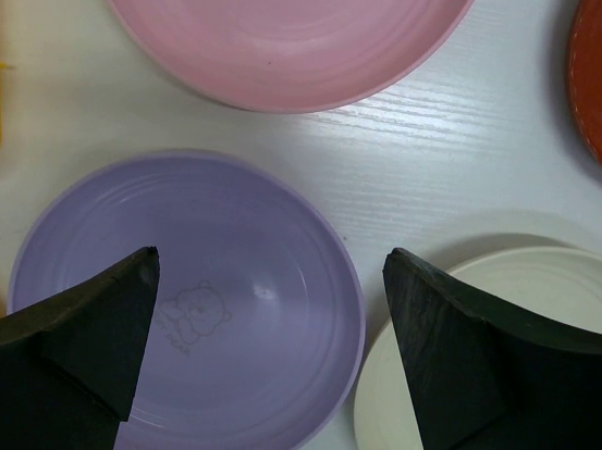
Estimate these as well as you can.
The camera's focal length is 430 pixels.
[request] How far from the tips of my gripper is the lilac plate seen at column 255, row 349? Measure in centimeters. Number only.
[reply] 13.7
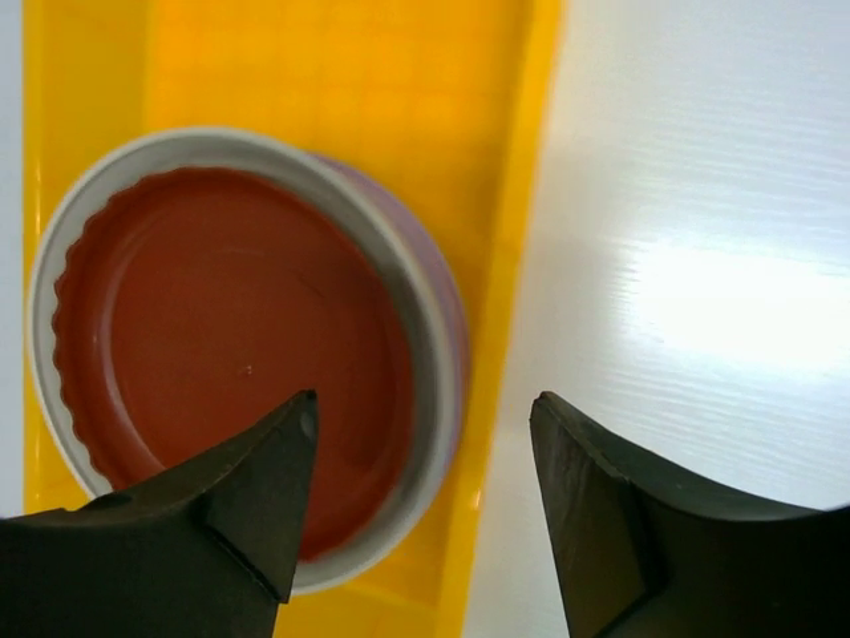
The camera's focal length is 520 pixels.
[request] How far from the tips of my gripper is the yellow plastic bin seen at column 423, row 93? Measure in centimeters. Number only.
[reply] 17.4
